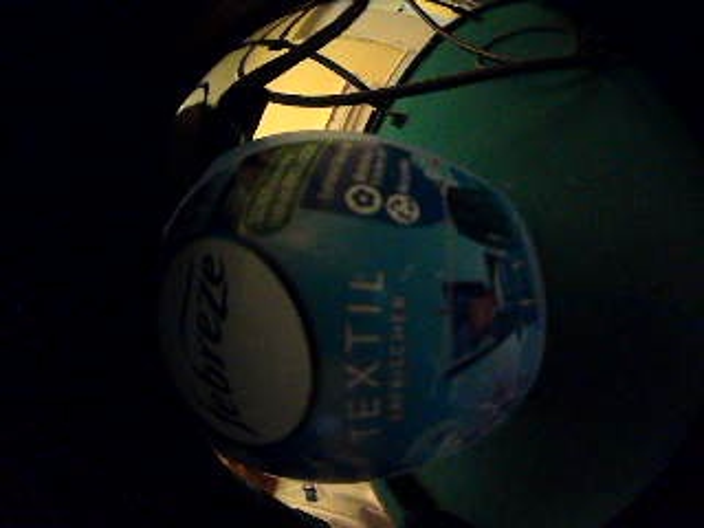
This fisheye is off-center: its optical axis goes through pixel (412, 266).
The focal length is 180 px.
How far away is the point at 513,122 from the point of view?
0.081 metres

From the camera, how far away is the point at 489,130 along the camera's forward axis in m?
0.102
